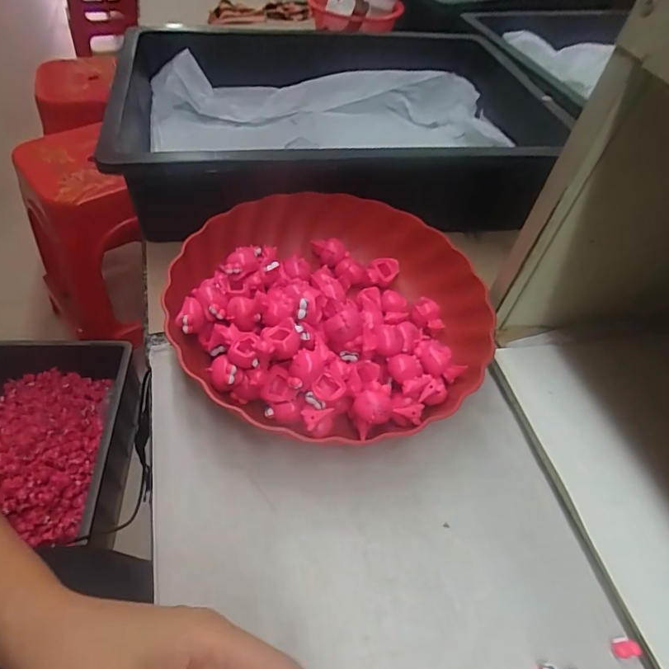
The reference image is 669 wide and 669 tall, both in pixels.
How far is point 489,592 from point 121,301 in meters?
1.49

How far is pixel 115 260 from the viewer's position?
143.1 centimetres

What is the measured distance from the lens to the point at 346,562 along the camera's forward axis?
26.9 cm

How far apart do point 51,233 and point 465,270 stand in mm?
950

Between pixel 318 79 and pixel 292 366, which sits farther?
pixel 318 79

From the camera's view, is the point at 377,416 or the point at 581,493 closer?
the point at 377,416

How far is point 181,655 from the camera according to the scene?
0.16 meters

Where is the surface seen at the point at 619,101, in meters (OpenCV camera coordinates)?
(0.148, -0.121, 0.266)

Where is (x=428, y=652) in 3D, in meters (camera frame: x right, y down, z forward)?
(0.052, 0.175, 0.244)

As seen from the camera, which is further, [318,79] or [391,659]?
[318,79]

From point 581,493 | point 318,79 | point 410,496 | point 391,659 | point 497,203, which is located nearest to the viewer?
point 391,659

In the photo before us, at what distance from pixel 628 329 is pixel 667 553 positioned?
0.18 m

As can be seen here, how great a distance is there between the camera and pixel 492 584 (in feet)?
0.90

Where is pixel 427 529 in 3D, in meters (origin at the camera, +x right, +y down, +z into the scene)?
(0.060, 0.126, 0.293)

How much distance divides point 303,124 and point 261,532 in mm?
549

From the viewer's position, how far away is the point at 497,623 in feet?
0.85

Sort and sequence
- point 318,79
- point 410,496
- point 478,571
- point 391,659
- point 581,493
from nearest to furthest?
1. point 391,659
2. point 478,571
3. point 410,496
4. point 581,493
5. point 318,79

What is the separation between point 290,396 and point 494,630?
18.4cm

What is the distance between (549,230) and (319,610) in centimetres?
27.9

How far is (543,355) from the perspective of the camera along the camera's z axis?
39.3 cm

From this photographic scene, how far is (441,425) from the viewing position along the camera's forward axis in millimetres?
343

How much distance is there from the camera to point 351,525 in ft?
0.94

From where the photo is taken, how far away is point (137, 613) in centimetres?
17.3
